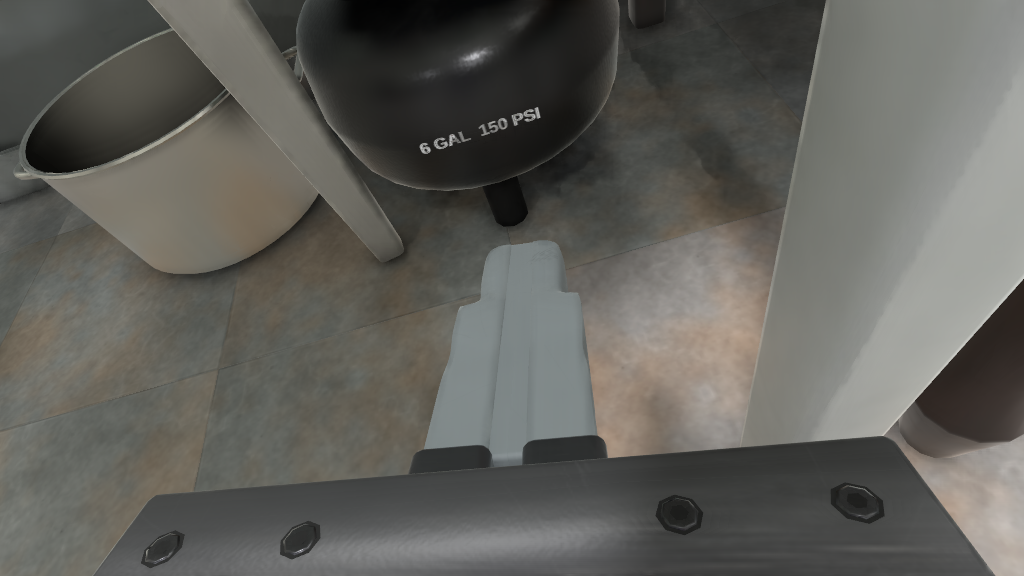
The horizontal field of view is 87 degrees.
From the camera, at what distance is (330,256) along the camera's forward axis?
58.2 centimetres

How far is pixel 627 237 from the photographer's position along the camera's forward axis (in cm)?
49.8

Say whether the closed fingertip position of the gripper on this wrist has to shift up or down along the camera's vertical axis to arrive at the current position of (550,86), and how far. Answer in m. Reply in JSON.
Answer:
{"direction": "up", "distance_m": 0.157}

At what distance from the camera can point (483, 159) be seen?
1.475ft

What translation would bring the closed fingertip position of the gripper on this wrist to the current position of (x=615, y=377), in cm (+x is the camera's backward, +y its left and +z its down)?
(-26.6, -7.5, 7.0)

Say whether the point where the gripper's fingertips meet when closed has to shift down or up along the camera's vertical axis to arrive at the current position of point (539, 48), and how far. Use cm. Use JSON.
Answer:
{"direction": "up", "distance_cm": 17.7}

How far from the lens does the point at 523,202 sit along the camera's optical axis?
53.2 centimetres

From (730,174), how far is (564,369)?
0.48m

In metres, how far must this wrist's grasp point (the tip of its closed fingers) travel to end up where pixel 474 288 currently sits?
0.36

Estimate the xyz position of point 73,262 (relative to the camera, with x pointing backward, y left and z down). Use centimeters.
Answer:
(-69.6, 56.6, -3.3)

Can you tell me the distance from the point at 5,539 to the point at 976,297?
68.3 centimetres

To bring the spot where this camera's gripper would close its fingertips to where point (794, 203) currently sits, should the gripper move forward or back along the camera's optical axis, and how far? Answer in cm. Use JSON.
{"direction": "back", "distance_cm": 2.0}

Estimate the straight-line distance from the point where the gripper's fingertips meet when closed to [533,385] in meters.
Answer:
0.06

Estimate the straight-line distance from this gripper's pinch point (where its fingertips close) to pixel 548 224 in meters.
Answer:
0.39

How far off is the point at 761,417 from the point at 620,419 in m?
0.19

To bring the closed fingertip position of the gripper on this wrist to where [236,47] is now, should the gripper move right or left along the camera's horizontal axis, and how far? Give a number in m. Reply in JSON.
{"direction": "left", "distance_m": 0.183}

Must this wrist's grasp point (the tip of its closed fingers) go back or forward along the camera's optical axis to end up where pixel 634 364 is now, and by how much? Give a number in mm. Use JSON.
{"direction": "forward", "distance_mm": 269}

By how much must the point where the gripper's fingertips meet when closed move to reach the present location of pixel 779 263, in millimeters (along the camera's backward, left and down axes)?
(-1, -71, -7)

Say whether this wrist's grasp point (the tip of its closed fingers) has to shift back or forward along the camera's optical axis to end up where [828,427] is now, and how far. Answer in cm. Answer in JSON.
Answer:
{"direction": "forward", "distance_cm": 2.1}

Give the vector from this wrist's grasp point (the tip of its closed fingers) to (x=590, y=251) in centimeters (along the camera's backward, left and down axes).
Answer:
(-34.6, -6.8, -3.3)
